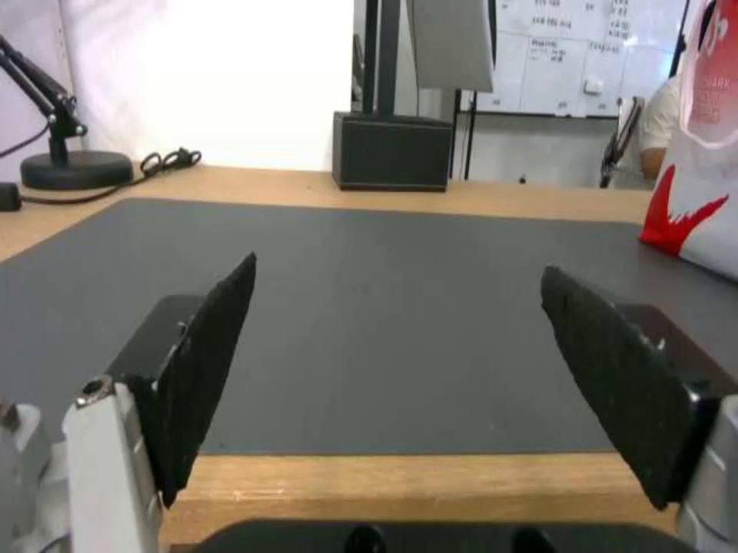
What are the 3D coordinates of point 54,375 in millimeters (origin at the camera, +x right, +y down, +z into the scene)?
(-190, 44, 224)

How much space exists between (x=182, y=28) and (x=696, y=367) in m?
0.852

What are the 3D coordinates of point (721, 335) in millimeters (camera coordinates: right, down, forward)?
(303, 36, 318)

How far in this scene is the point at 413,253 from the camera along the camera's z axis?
1.403ft

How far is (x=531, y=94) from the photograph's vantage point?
2809mm

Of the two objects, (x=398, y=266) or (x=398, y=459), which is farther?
(x=398, y=266)

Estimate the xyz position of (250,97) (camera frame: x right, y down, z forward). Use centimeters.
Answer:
(-23.6, -27.5, 74.8)

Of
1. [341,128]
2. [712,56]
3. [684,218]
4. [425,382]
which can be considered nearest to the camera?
[425,382]

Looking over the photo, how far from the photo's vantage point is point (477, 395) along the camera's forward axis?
23.9cm

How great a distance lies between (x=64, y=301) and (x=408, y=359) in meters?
0.273

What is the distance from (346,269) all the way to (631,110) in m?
2.411

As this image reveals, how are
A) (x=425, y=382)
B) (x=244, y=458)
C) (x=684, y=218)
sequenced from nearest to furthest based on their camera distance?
1. (x=244, y=458)
2. (x=425, y=382)
3. (x=684, y=218)

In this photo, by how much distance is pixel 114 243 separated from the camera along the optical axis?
0.393 meters

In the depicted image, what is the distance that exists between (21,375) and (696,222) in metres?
0.631

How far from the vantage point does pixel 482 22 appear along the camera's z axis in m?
1.551

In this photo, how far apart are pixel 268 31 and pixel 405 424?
694 mm

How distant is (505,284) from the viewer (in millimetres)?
377

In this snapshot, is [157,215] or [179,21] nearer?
[157,215]

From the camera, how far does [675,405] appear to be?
0.077 m

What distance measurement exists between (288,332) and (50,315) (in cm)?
17.8

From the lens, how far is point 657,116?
1871 millimetres

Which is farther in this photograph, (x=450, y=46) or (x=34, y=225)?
(x=450, y=46)

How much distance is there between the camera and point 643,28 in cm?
275.7
